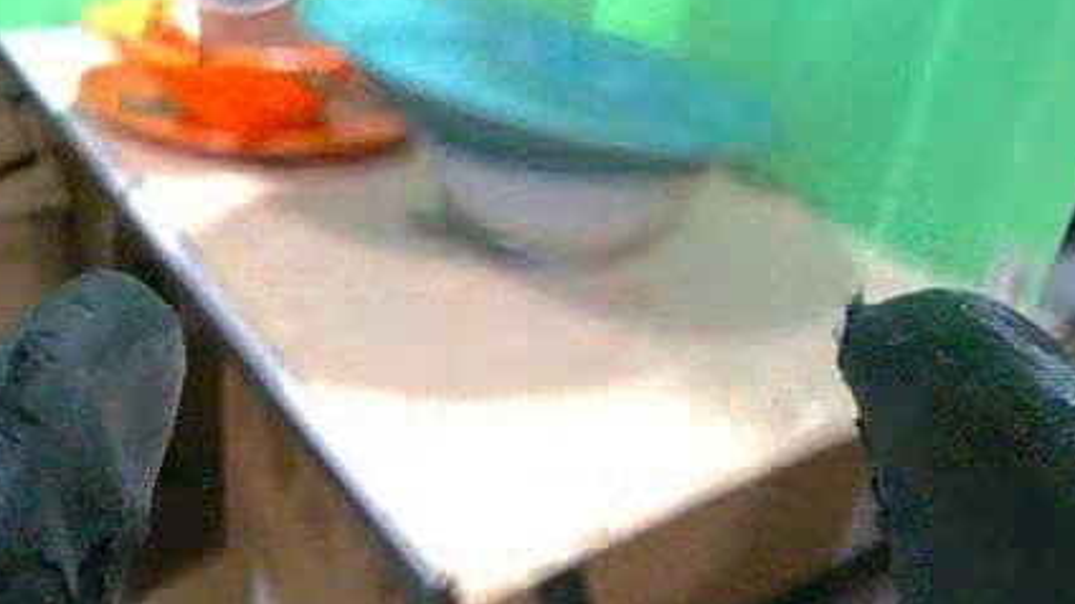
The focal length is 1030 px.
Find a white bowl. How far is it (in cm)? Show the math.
Pixel: (561, 214)
Endpoints: (443, 193), (675, 223)
Apparent span = sqrt((675 - 443)^2 + (223 - 193)^2) = 234 px
Physical span ≈ 10.6 cm
Depth = focal length * physical span / apparent span = 1030 * 10.6 / 234 = 46.7 cm
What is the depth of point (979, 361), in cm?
8.0
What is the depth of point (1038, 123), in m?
0.451
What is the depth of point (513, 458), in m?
0.353
